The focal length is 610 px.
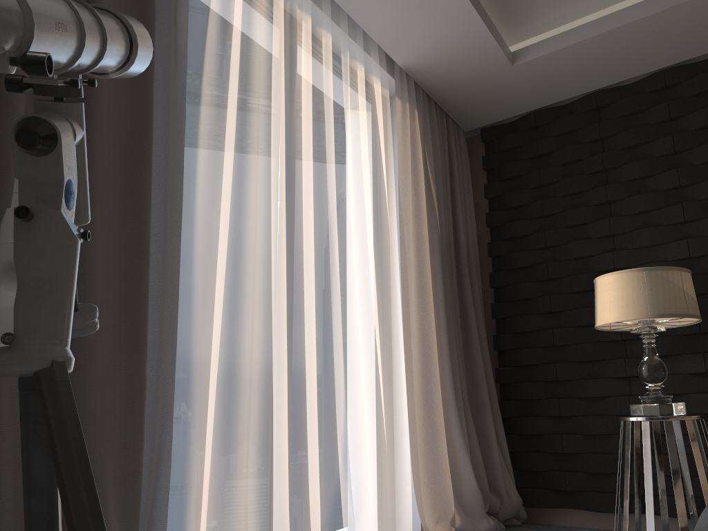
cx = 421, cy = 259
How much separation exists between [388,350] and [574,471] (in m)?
1.34

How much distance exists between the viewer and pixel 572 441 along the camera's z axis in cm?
339

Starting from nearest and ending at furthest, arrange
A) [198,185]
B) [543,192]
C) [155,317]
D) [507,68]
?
[155,317]
[198,185]
[507,68]
[543,192]

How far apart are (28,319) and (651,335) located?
255cm

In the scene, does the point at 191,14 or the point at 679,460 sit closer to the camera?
the point at 191,14

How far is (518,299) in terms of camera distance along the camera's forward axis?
373 cm

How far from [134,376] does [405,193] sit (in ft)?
6.48

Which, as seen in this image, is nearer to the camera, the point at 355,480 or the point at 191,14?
the point at 191,14

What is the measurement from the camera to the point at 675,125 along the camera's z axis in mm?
3394

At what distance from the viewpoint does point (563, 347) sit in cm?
355

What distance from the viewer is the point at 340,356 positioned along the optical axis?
243 centimetres

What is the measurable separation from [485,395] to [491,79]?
181 centimetres

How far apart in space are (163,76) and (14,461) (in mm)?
1090

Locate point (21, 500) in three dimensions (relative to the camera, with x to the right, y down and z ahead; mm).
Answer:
(-779, 471, 1186)

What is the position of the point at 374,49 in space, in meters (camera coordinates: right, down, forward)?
(-0.24, -1.09, 3.15)

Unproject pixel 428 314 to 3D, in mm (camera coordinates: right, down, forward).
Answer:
(38, 288, 3163)

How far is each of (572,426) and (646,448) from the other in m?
0.92

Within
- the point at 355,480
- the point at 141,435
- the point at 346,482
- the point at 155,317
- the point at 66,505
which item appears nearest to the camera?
the point at 66,505

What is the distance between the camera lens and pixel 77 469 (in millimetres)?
676

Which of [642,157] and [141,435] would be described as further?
[642,157]

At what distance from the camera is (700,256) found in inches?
126

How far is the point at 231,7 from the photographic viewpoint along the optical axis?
2142 millimetres

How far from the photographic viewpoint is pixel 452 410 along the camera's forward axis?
3099 mm
